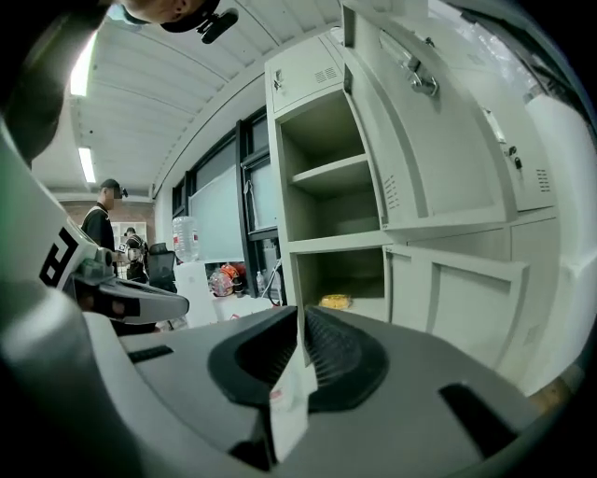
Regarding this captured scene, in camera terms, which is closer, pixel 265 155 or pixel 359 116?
pixel 359 116

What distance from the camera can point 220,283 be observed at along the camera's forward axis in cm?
146.6

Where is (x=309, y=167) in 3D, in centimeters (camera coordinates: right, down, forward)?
(5.5, -35.0, 66.8)

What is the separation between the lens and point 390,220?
10.34 inches

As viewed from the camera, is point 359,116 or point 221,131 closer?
point 359,116

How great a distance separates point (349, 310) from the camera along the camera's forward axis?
1.297 ft

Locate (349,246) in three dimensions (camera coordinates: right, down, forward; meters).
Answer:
(0.117, 0.021, 0.311)

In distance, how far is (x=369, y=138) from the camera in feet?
0.881

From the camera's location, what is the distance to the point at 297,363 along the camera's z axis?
1.311ft

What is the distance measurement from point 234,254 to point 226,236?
0.278 metres

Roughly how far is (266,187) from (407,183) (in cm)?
138.5

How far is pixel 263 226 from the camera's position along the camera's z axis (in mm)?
1432

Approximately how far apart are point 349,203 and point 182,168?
3.156 metres

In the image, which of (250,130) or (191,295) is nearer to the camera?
(191,295)

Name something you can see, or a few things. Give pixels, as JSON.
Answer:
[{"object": "open door", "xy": [457, 309]}]

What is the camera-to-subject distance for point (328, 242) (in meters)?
0.336

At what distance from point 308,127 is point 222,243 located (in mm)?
1805

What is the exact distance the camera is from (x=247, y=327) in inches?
2.62
